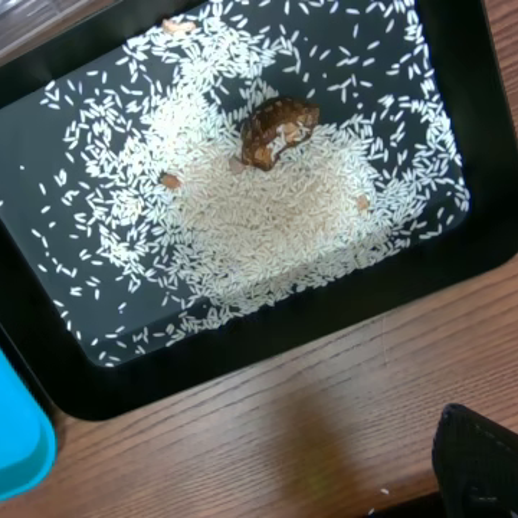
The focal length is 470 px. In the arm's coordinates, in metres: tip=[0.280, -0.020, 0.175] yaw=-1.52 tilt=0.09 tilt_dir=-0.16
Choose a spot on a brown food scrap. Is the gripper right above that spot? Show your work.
Brown food scrap: pixel (285, 117)
Going straight down, the gripper lands at: (205, 212)
Offset right in the picture ~ 0.039 m
Offset up in the picture ~ 0.053 m
Picture right, in the arm's axes = (cos(yaw), sin(yaw)) = (cos(-1.52), sin(-1.52)) = (0.051, -0.999)
Picture up, in the arm's axes = (-sin(yaw), cos(yaw)) = (0.999, 0.051)
Move = offset right * picture right + offset up * picture up = 0.039 * (0.051, -0.999) + 0.053 * (0.999, 0.051) = (0.055, -0.036) m
Target = tip + move = (0.280, -0.020) + (0.055, -0.036) = (0.335, -0.056) m
Length of the move = sqrt(0.055**2 + (-0.036)**2) = 0.066 m
Lined up (within 0.02 m)? 0.066 >= 0.02, so no
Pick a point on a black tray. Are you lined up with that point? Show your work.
Black tray: pixel (92, 390)
Going straight down, the gripper lands at: (205, 212)
Offset right in the picture ~ -0.070 m
Offset up in the picture ~ -0.109 m
Picture right, in the arm's axes = (cos(yaw), sin(yaw)) = (cos(-1.52), sin(-1.52)) = (0.051, -0.999)
Picture up, in the arm's axes = (-sin(yaw), cos(yaw)) = (0.999, 0.051)
Move = offset right * picture right + offset up * picture up = -0.070 * (0.051, -0.999) + (-0.109) * (0.999, 0.051) = (-0.112, 0.064) m
Target = tip + move = (0.280, -0.020) + (-0.112, 0.064) = (0.168, 0.044) m
Length of the move = sqrt((-0.112)**2 + 0.064**2) = 0.129 m
Lined up (within 0.02 m)? 0.129 >= 0.02, so no
